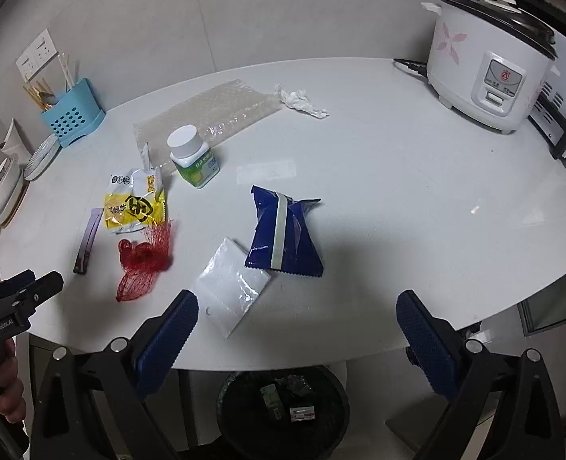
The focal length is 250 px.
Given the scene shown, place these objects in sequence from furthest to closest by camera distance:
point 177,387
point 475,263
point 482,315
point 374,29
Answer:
point 177,387
point 374,29
point 475,263
point 482,315

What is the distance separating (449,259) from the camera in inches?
8.20

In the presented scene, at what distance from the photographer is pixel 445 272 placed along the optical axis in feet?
0.666

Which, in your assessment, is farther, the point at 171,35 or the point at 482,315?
the point at 171,35

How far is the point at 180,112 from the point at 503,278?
537 mm

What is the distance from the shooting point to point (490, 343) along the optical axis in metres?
0.751

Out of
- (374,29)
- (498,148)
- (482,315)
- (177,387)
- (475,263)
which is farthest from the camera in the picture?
(177,387)

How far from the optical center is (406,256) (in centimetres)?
21.7

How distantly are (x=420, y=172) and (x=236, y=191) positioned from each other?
8.81 inches

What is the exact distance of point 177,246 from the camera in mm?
251

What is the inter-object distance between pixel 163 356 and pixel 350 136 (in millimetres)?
316

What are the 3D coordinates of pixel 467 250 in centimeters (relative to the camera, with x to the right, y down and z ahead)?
(19.5, 2.3, 20.9)

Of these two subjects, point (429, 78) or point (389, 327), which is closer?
point (389, 327)

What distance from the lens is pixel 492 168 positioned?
10.11 inches

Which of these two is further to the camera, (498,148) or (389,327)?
(498,148)

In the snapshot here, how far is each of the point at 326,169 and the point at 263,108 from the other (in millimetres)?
148

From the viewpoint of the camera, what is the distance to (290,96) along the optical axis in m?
0.332

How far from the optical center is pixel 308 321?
201mm

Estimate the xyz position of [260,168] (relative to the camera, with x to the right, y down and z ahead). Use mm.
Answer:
(-27, -74, 292)

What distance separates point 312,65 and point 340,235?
39.0 centimetres

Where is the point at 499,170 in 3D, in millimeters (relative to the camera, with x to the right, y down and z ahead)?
(320, -88, 254)

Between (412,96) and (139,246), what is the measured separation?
47.5 cm

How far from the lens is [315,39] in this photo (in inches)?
15.77
